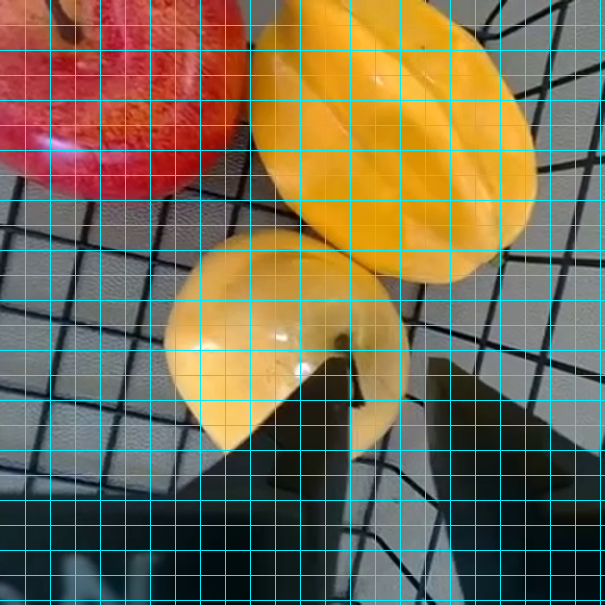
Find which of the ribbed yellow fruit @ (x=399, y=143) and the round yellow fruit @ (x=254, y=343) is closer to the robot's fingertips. The round yellow fruit
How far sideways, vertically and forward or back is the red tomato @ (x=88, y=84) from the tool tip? Left: 6.7 cm, up: 5.8 cm and forward: 4.0 cm
